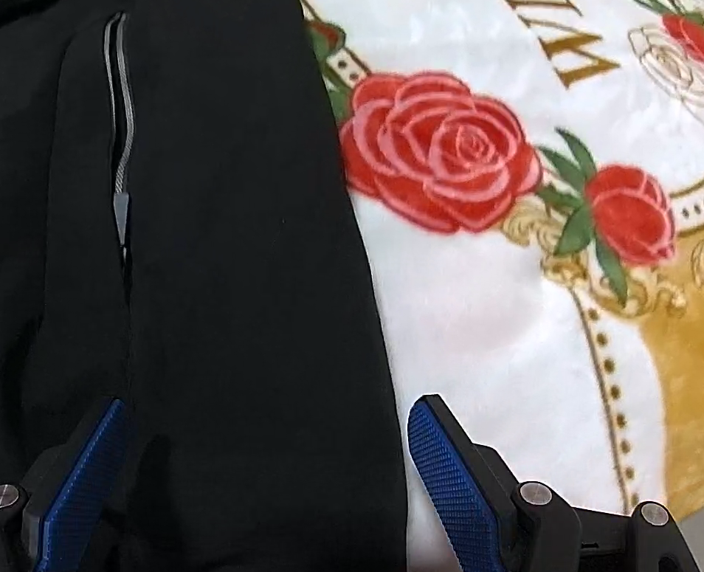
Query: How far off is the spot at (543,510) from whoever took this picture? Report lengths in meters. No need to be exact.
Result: Around 0.07 meters.
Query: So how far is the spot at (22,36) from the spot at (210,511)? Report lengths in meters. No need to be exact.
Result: The distance is about 0.30 meters.
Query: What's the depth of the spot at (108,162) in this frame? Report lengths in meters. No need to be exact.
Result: 0.16 meters.
